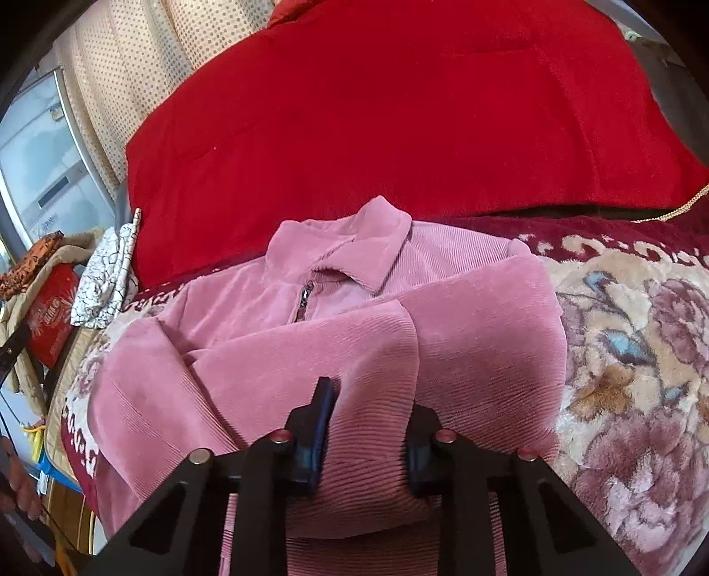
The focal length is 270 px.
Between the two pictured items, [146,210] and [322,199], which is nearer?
[322,199]

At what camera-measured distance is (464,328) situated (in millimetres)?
125

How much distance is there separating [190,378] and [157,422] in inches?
1.90

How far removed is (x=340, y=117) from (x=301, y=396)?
38.9 centimetres

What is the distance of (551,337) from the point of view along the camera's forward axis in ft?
0.351

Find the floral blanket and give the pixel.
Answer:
[629, 363]

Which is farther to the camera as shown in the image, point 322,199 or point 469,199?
point 322,199

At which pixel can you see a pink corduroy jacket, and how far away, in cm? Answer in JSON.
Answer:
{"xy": [275, 355], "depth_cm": 14.7}

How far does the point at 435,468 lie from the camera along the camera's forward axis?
7.0 cm

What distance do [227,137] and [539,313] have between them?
21.97 inches

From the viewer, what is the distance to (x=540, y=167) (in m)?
0.250

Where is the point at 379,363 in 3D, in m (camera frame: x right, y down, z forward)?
(0.008, 0.021, 0.113)

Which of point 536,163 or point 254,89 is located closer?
point 536,163

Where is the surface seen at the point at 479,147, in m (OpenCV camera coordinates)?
(0.153, -0.209, 0.275)

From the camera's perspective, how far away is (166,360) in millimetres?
173

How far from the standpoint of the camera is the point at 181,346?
0.251 metres

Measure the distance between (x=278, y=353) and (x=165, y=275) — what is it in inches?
21.90

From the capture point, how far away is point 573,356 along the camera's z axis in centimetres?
13.4

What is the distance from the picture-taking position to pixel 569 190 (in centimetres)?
24.2
